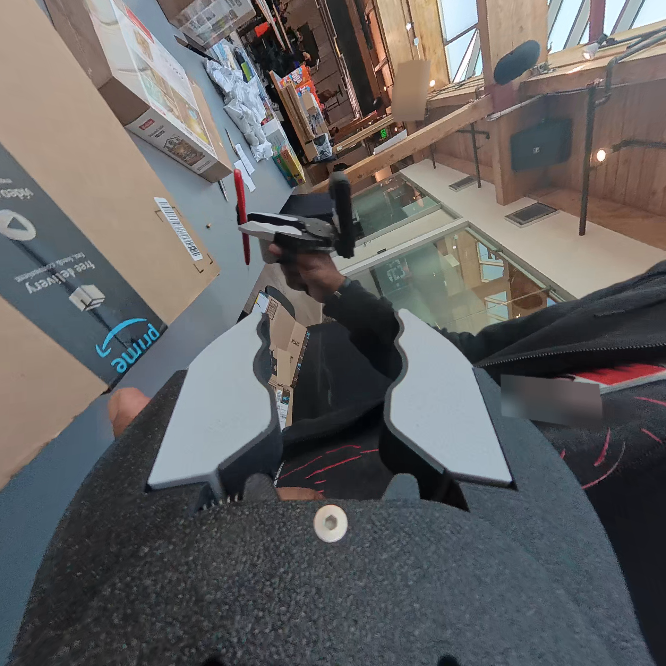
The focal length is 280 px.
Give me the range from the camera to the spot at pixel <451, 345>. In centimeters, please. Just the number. 10.2
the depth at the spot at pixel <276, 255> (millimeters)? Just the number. 440
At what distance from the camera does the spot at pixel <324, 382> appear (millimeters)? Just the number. 1202
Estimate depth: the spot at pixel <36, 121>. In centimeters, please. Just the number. 21.1
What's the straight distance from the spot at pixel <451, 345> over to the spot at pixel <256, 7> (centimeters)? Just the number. 665.3
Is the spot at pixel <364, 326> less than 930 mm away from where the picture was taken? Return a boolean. true
